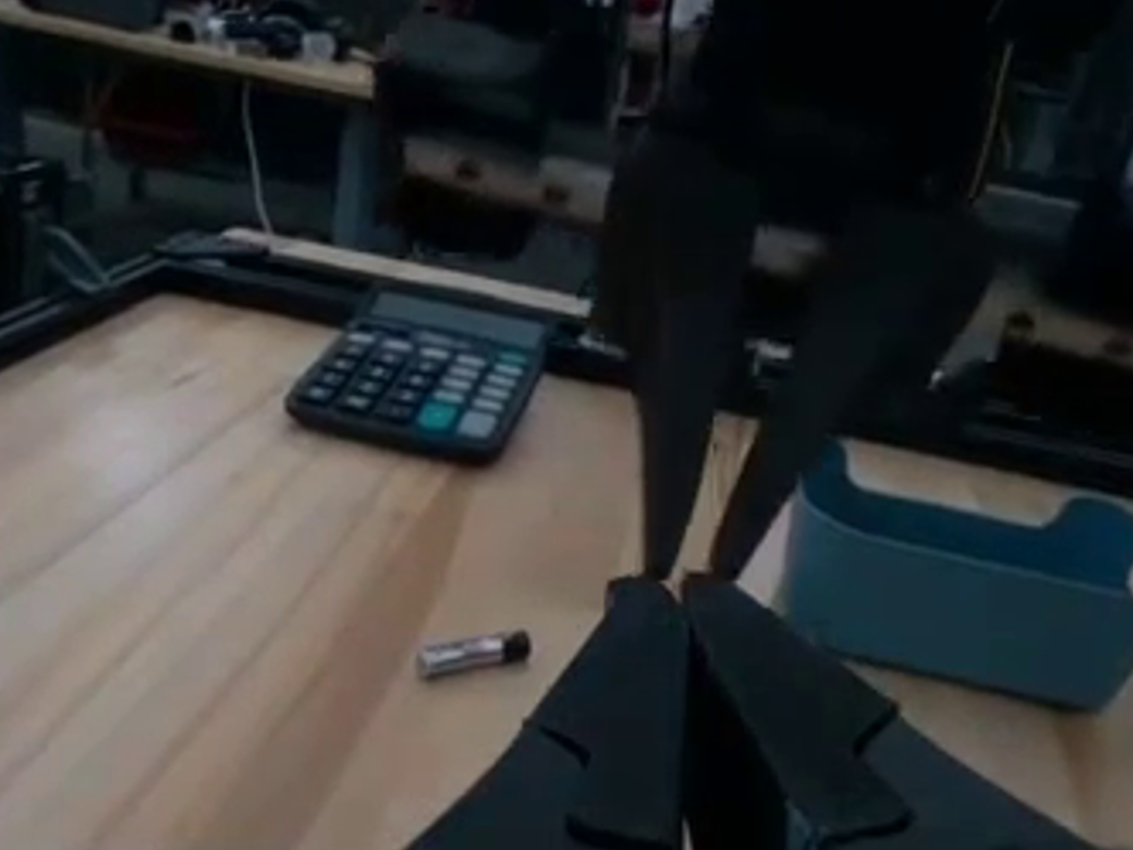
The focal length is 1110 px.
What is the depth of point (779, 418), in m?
0.202
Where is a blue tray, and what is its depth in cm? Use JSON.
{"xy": [970, 599], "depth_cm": 42.6}
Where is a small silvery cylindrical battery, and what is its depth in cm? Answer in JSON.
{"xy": [493, 650], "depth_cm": 40.9}
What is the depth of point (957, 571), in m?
0.422
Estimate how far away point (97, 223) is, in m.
3.244
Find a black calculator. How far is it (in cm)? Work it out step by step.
Location: (424, 377)
Endpoints: (325, 353), (525, 396)
Size in pixels = sqrt((525 - 325)**2 + (396 - 353)**2) = 205 px
Real size ~ 11.6 cm
Distance from the camera = focal length * real size / size in pixels = 1110 * 11.6 / 205 = 62.8 cm
